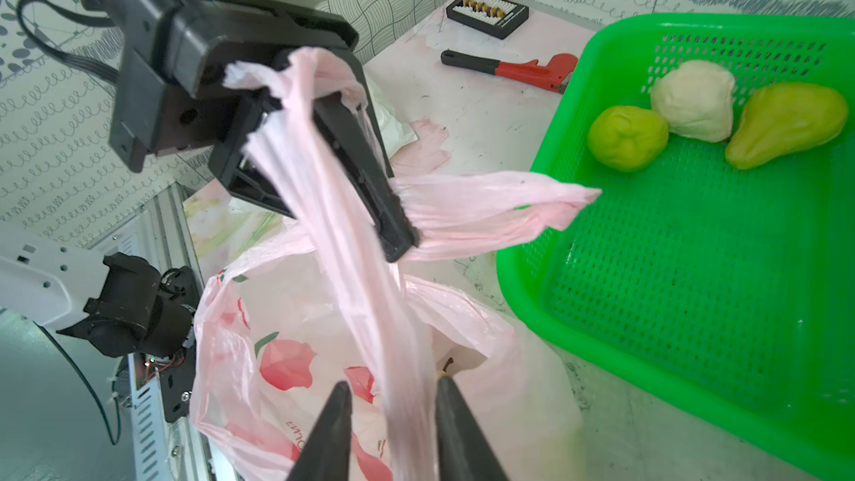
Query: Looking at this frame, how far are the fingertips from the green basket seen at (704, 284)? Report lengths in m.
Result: 0.368 meters in a straight line.
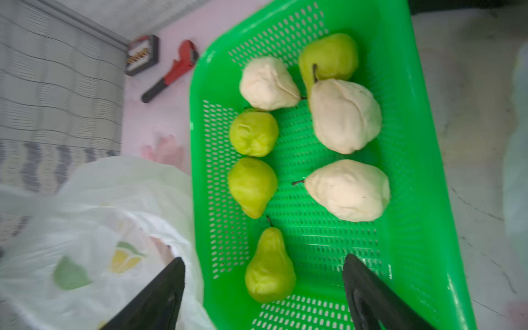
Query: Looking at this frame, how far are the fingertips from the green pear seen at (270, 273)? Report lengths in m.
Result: 0.163 meters in a straight line.
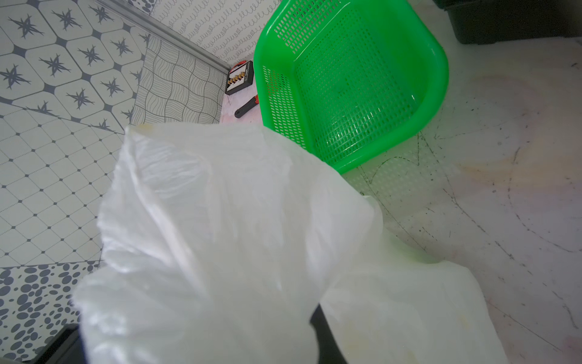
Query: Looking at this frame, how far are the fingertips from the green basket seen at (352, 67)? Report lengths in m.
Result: 0.400 meters in a straight line.
